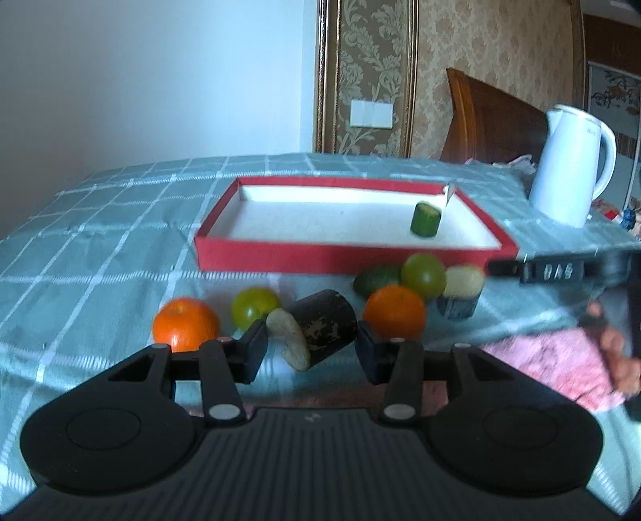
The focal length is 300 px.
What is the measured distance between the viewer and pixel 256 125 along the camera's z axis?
0.889 meters

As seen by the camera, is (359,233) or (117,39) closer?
(359,233)

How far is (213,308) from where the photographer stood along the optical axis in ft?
0.717

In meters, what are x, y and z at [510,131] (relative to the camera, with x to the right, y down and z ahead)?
(1.056, -0.650, 1.232)

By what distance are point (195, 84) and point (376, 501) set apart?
97.9 cm

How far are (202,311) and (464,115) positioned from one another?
1.262 metres

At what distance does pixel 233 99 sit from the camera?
2.698 ft

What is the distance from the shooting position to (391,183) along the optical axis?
16.37 inches

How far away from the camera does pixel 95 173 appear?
1.950 feet

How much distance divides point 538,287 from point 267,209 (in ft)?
1.135

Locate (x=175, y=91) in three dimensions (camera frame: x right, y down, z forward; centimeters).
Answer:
(-41.3, -49.1, 73.9)

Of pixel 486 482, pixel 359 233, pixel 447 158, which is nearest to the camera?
pixel 486 482

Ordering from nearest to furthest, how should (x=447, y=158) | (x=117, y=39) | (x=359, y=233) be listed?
1. (x=359, y=233)
2. (x=117, y=39)
3. (x=447, y=158)

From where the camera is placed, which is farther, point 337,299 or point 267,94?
point 267,94

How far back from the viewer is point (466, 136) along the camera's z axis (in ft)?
3.446

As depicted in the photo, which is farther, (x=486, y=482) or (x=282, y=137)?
(x=282, y=137)

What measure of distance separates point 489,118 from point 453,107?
20.5 cm

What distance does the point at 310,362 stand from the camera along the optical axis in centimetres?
13.1

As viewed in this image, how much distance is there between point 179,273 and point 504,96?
67.01 inches

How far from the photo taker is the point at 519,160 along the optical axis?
126.5 cm

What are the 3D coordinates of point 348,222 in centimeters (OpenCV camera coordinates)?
(4.4, -3.8, 35.9)

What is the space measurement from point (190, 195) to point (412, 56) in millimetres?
963

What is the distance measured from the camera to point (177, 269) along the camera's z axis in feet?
0.856
